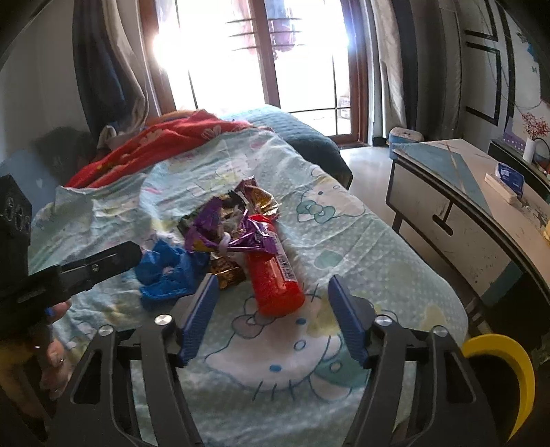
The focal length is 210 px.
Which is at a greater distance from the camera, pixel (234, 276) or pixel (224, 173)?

The more distant is pixel (224, 173).

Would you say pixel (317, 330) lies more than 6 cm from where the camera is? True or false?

true

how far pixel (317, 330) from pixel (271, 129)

My estimate is 72 cm.

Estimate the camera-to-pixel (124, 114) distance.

87 cm from the camera.

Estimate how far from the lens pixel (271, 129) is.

Estimated at 71 cm.

